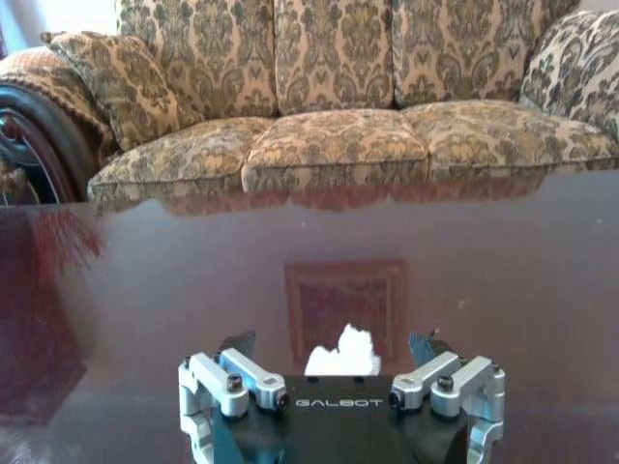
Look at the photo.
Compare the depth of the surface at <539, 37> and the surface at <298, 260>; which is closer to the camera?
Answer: the surface at <298, 260>
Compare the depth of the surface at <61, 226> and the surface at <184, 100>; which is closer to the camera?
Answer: the surface at <61, 226>
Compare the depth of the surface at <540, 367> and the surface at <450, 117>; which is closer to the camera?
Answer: the surface at <540, 367>
